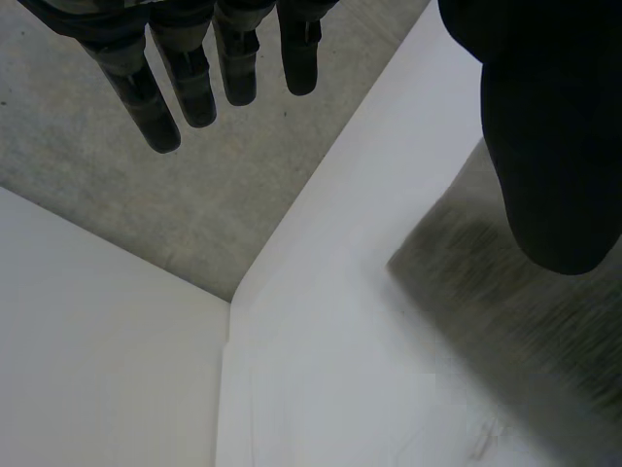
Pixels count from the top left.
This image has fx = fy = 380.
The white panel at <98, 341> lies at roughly 46.0 centimeters from the camera.
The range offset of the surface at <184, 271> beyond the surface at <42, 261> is 20.1 centimeters.
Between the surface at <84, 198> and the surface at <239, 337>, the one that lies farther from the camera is the surface at <84, 198>.
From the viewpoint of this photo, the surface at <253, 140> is 66.5 centimeters away.
